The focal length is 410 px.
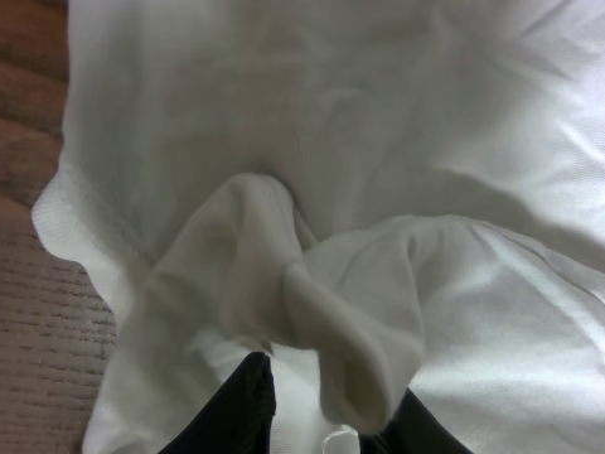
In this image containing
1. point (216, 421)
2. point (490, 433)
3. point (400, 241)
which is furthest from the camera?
point (490, 433)

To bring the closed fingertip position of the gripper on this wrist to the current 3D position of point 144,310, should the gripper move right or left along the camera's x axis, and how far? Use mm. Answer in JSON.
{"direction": "left", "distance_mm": 42}

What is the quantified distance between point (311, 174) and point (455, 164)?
3.8 cm

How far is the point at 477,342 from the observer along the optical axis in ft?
0.40

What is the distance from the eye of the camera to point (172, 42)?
87 mm

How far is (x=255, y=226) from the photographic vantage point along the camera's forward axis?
10.0 cm

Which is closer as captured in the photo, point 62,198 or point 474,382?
point 62,198

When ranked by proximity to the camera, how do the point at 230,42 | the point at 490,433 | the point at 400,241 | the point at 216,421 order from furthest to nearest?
the point at 490,433, the point at 400,241, the point at 230,42, the point at 216,421

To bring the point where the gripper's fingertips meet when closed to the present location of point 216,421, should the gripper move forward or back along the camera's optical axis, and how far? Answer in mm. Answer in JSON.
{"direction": "back", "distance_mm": 33}

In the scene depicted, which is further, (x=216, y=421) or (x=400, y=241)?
(x=400, y=241)

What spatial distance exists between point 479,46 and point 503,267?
0.06 meters

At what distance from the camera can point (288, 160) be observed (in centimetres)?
10.1

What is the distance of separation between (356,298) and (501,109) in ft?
0.20

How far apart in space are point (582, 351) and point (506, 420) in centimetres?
3.4

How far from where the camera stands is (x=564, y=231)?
0.391 ft

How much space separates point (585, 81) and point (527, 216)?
38mm

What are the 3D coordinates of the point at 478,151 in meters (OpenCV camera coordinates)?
(0.047, -0.020, 0.107)

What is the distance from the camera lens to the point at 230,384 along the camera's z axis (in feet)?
0.25

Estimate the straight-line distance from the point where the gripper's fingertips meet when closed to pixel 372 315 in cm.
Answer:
2.1

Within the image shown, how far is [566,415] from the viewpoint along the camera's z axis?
0.449 feet

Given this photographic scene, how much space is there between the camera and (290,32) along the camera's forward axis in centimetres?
9.0

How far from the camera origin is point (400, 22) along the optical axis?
93 millimetres

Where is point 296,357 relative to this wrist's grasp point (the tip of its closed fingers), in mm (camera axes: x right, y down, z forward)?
(-3, -1, 8)

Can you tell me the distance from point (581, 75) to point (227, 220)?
98mm

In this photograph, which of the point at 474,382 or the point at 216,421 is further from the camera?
the point at 474,382

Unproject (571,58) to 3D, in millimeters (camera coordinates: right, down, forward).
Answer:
(69, -43, 101)

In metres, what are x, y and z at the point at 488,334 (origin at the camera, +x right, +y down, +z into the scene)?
(0.056, 0.033, 0.121)
